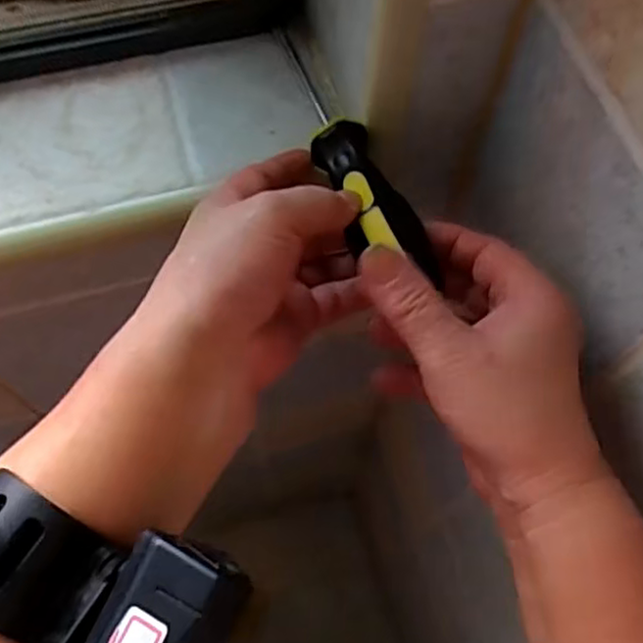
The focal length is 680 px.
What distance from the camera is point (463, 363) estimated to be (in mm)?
236

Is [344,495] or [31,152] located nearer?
[31,152]

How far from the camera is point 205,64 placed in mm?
368

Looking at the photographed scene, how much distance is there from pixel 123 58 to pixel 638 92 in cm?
26.7

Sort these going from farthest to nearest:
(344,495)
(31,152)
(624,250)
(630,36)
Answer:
1. (344,495)
2. (31,152)
3. (624,250)
4. (630,36)

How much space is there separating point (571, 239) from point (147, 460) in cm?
18.8

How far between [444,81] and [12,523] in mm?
242

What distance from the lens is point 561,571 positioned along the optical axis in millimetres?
229

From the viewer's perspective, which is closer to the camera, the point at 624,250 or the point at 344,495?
the point at 624,250

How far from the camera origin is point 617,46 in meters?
0.224

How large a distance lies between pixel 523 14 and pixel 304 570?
38.35 inches

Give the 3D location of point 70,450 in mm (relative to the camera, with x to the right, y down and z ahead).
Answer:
(-79, 40, 211)

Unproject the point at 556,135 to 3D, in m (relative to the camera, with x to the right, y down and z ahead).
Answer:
(0.095, -0.075, 0.273)

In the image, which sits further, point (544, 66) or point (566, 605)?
point (544, 66)

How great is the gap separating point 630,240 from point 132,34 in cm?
28.1

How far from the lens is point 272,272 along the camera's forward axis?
245mm

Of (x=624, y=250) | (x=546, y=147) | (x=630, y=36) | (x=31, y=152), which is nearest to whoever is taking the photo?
(x=630, y=36)

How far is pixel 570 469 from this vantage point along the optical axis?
0.741ft

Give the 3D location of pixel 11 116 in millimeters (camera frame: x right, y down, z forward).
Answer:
(-161, -106, 350)

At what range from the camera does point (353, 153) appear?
307 mm

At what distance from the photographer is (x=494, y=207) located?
1.113 feet

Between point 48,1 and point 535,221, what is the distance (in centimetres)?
29.9

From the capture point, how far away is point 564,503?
22.8 cm
